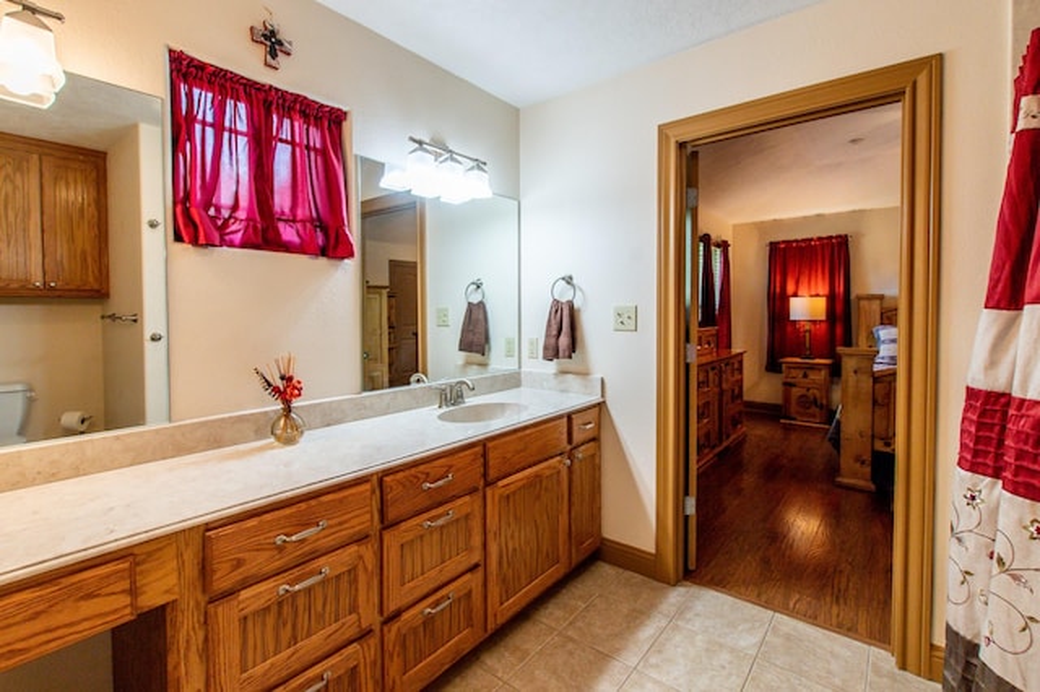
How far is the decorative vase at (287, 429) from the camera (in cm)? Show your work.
Opposite edges: (287, 408), (287, 445)
Actual size ~ 12.0 cm
Apparent size = 445 - 408 = 37 px
Focal length ~ 490 px
Depth = focal length * actual size / apparent size = 490 * 12.0 / 37 = 158.9 cm
